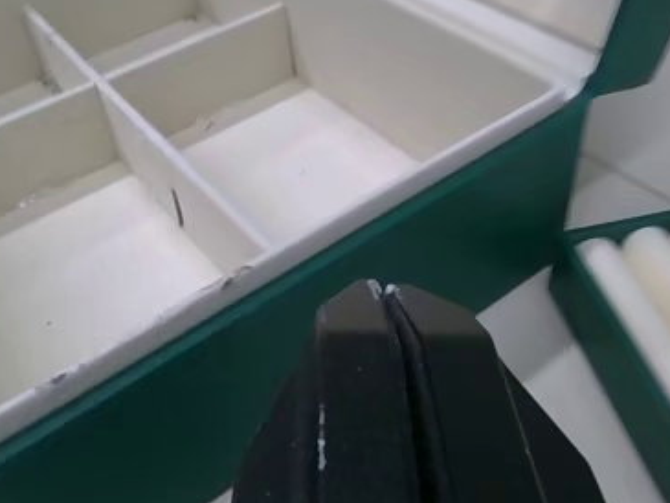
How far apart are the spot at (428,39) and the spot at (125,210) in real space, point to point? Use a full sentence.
Going straight from the spot at (428,39) to the spot at (125,210) covers 4.6 inches.

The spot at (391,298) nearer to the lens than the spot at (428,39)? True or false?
True.

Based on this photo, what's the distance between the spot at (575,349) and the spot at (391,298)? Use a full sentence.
The real-world distance between the spot at (575,349) and the spot at (391,298) is approximately 5.2 inches.

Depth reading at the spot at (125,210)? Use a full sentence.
Looking through the camera, the spot at (125,210) is about 9.8 inches away.

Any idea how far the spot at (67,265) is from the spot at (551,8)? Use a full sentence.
Taking depth into account, the spot at (67,265) and the spot at (551,8) are 6.7 inches apart.

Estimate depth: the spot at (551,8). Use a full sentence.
From the lens, the spot at (551,8) is about 8.1 inches away.

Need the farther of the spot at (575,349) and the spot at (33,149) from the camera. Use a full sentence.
Between the spot at (575,349) and the spot at (33,149), the more distant from the lens is the spot at (33,149).

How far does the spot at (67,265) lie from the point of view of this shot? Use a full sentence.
Looking through the camera, the spot at (67,265) is about 9.3 inches away.

